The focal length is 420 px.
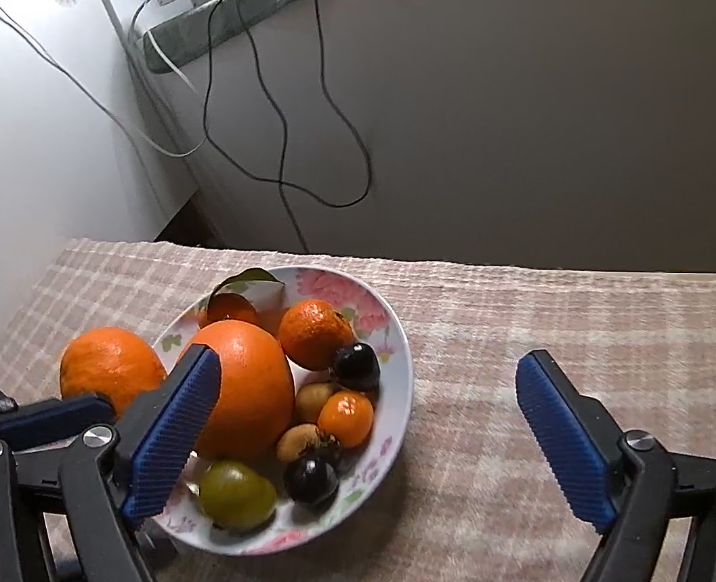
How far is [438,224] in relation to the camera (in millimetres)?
620

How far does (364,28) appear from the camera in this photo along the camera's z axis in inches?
16.38

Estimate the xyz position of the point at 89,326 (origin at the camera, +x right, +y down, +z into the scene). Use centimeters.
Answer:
(-26.5, 4.3, 35.2)

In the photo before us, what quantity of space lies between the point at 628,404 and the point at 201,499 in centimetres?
20.6

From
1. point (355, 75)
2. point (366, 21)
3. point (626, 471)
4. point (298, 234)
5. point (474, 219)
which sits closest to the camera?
point (626, 471)

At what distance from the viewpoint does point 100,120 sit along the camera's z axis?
0.54 meters

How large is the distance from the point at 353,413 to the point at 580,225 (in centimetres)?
49.0

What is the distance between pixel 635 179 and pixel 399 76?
33.3 cm

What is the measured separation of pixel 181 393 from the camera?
0.321 ft

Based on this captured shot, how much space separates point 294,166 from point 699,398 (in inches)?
23.12

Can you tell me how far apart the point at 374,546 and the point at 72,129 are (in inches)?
26.06

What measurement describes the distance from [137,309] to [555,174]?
0.51m

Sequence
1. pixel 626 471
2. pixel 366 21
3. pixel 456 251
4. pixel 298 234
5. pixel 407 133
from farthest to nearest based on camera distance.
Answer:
1. pixel 298 234
2. pixel 456 251
3. pixel 407 133
4. pixel 366 21
5. pixel 626 471

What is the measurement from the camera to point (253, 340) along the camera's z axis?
19.7 centimetres

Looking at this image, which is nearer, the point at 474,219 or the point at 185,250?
the point at 185,250

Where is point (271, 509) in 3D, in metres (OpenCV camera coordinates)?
(-0.038, 0.099, 0.166)

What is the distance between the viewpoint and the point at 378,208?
637 millimetres

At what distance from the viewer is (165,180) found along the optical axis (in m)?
0.69

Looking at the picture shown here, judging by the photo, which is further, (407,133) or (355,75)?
(407,133)

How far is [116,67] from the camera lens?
54.1cm

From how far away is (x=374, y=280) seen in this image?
0.29 metres

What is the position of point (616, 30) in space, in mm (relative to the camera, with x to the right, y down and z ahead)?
(274, -264, 313)

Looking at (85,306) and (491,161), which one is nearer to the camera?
(85,306)
